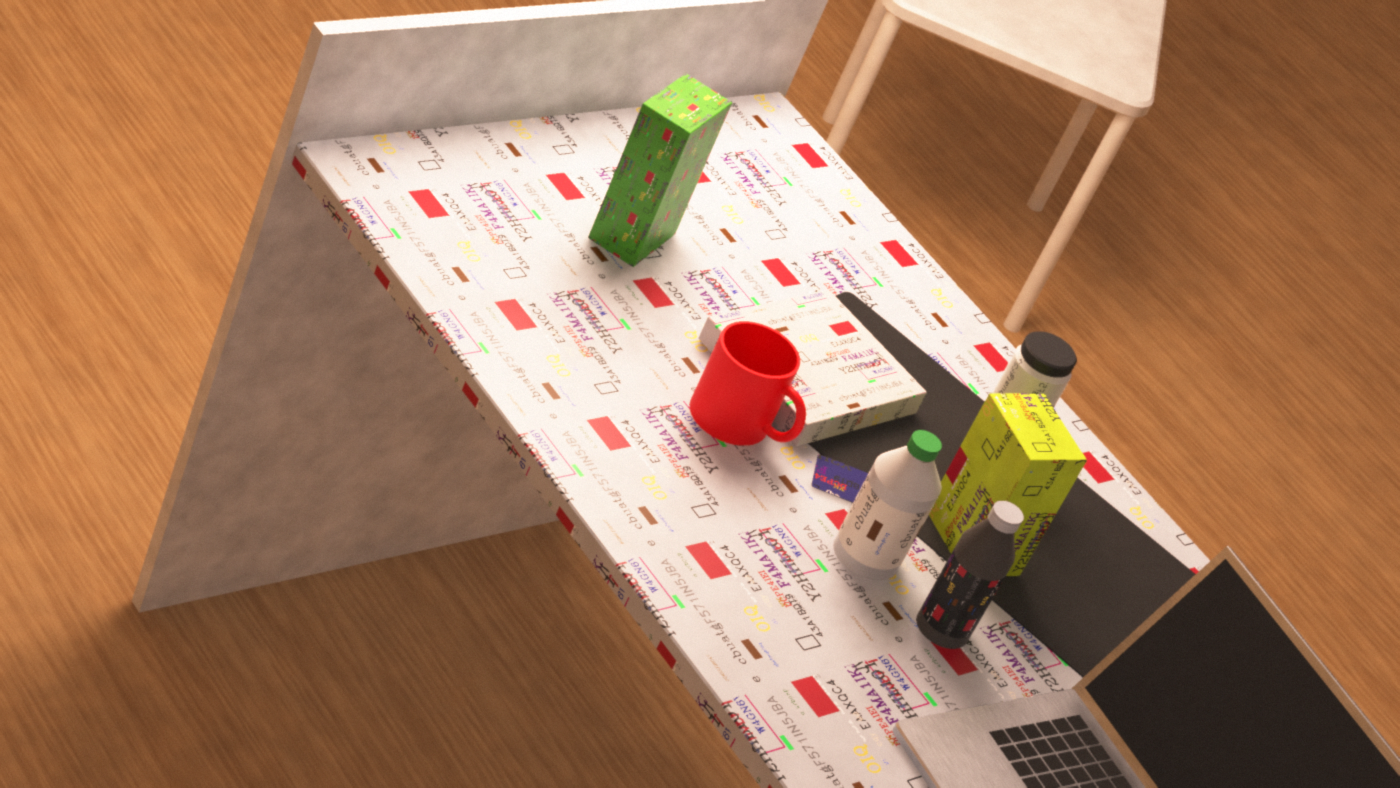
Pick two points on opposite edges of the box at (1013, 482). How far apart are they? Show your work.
Actual size ~ 11.5 cm
Endpoints: (957, 451), (1059, 507)
Size in the image = sqrt((1059 - 957)**2 + (507 - 451)**2) = 116 px
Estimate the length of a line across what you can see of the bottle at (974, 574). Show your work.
Actual size ~ 5.4 cm
Endpoints: (948, 559), (998, 588)
Size in the image = sqrt((998 - 948)**2 + (588 - 559)**2) = 58 px
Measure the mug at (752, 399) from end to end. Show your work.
Actual size ~ 12.1 cm
Endpoints: (732, 443), (782, 334)
Size in the image = sqrt((782 - 732)**2 + (443 - 334)**2) = 120 px
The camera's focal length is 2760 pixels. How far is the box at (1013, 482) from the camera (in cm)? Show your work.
Depth = focal length * actual size / size in the image = 2760 * 11.5 / 116 = 273.6 cm
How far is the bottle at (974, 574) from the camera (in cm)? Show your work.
Depth = focal length * actual size / size in the image = 2760 * 5.4 / 58 = 257.0 cm
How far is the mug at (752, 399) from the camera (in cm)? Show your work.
Depth = focal length * actual size / size in the image = 2760 * 12.1 / 120 = 278.3 cm
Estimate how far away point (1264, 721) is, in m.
2.501
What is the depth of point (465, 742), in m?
3.309
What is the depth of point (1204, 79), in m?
5.291
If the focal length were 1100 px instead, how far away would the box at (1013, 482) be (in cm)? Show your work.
Depth = focal length * actual size / size in the image = 1100 * 11.5 / 116 = 109.1 cm
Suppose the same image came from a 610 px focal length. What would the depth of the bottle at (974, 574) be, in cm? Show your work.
Depth = focal length * actual size / size in the image = 610 * 5.4 / 58 = 56.8 cm
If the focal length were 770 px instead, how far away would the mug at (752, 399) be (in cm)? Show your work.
Depth = focal length * actual size / size in the image = 770 * 12.1 / 120 = 77.6 cm
